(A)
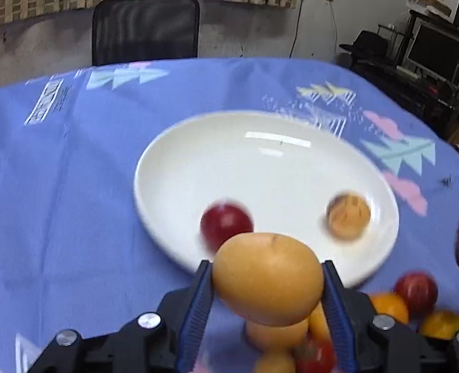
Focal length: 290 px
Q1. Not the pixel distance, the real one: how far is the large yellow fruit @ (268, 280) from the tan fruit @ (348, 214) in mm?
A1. 161mm

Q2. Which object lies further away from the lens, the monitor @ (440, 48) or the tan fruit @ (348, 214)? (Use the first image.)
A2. the monitor

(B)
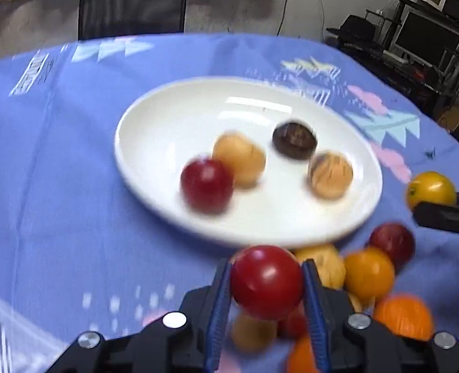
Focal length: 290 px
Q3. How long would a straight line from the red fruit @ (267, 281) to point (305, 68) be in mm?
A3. 499mm

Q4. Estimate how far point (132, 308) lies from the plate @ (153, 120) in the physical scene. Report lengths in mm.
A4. 193mm

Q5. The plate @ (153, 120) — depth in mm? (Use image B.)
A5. 292mm

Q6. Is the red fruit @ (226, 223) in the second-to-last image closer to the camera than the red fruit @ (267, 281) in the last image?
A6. no

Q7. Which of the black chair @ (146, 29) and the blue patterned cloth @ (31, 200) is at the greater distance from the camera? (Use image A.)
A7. the black chair

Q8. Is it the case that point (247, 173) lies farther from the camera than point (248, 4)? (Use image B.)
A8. no

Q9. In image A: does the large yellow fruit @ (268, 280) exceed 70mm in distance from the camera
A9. yes

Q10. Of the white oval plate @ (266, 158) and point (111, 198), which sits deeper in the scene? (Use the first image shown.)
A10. the white oval plate @ (266, 158)

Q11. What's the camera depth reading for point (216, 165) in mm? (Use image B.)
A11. 208mm

